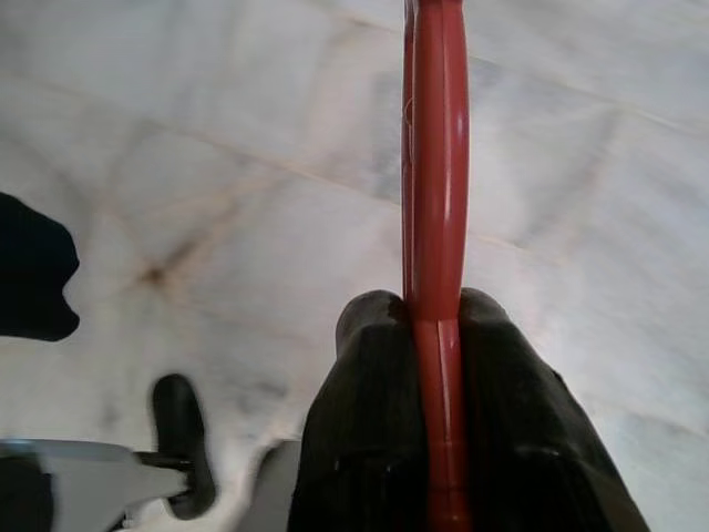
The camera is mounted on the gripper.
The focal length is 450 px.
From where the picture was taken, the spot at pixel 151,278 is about 0.663 meters away.
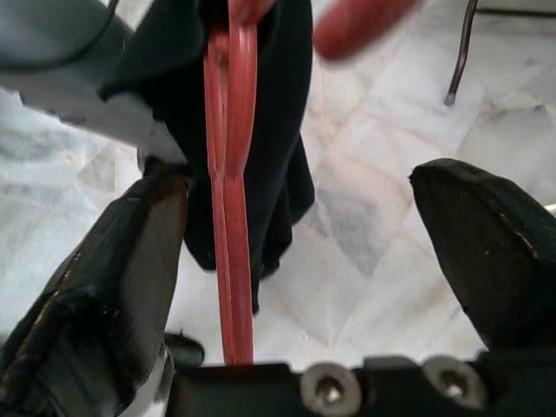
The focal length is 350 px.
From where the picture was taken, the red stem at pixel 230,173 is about 0.125 meters away.
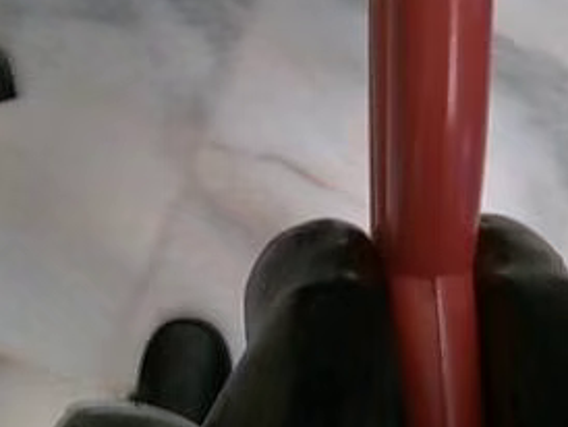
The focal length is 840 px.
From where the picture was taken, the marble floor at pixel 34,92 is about 0.644 meters away.
